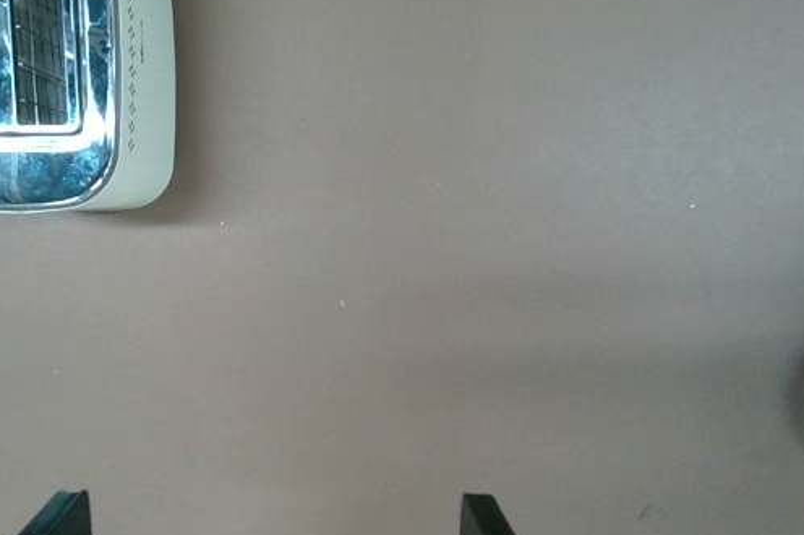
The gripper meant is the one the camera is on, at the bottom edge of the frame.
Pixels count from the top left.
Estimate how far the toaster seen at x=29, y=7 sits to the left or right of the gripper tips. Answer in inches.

7.6 in to the left or so.

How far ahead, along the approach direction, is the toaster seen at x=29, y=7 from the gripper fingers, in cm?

Looks like 30.2 cm.

